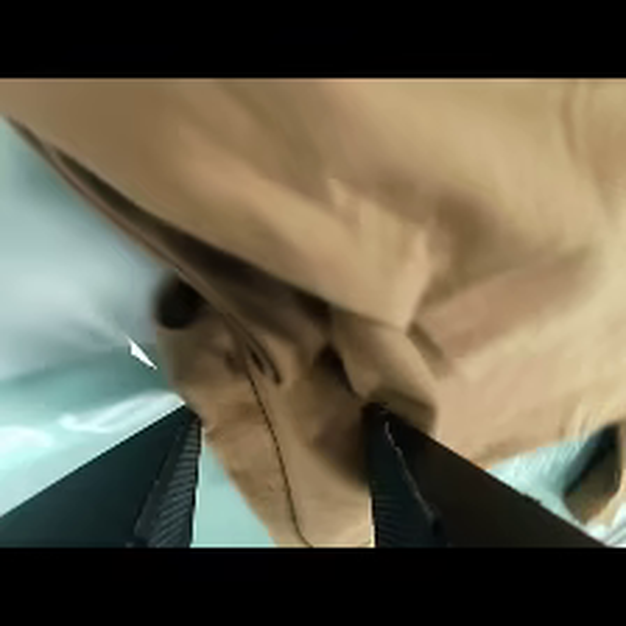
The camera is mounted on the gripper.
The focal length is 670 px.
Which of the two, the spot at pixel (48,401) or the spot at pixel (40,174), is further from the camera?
The spot at pixel (48,401)
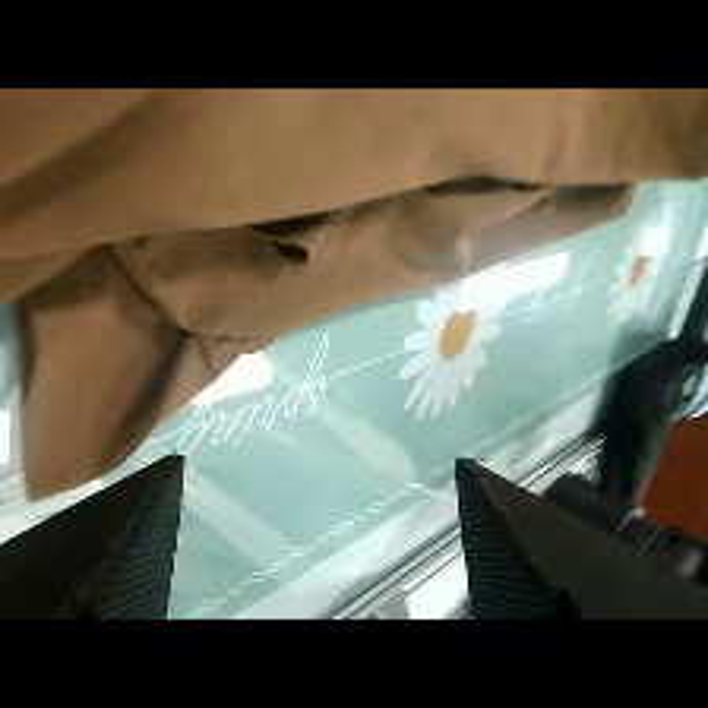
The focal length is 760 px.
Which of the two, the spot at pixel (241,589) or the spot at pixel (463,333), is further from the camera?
The spot at pixel (463,333)
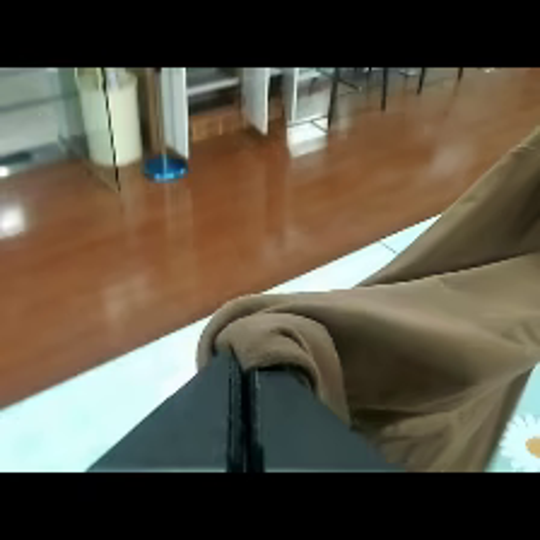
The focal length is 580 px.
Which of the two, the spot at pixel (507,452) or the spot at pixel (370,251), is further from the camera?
The spot at pixel (370,251)
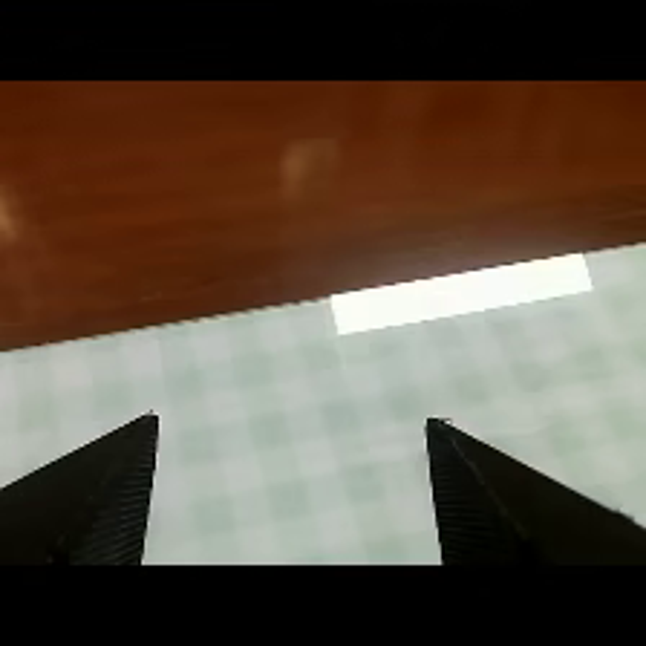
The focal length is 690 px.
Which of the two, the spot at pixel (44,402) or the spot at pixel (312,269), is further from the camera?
The spot at pixel (312,269)
